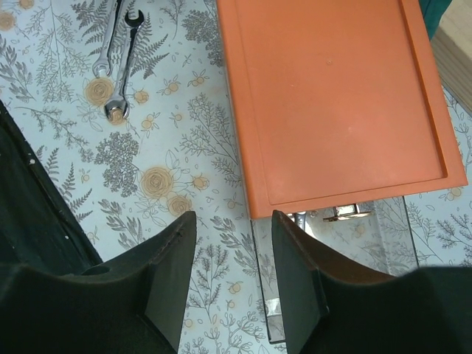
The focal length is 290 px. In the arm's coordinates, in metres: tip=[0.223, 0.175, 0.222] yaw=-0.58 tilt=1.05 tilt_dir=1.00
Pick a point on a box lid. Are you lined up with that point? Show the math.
Box lid: at (332, 96)
Where the gripper would land if lowered vertically: (237, 226)
Error right in the image ~ 0.074 m
Error up in the image ~ 0.096 m
Image right, in the arm's axes = (cos(yaw), sin(yaw)) = (cos(-0.58), sin(-0.58)) = (0.836, -0.548)
Image up, in the arm's axes = (-sin(yaw), cos(yaw)) = (0.548, 0.836)
Move = error right * image right + error up * image up = 0.074 * (0.836, -0.548) + 0.096 * (0.548, 0.836) = (0.114, 0.040) m
Goal = tip + move = (0.223, 0.175) + (0.114, 0.040) = (0.337, 0.215) m
Length of the move = sqrt(0.114**2 + 0.040**2) = 0.121 m
Lined up (within 0.02 m)? 0.121 >= 0.02, so no
